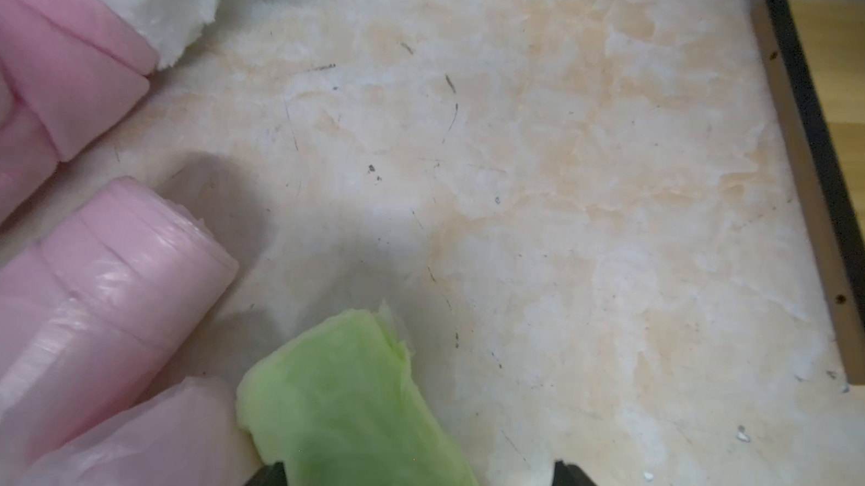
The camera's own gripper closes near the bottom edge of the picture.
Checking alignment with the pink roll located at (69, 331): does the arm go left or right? left
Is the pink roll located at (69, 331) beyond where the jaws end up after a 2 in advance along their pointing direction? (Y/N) N
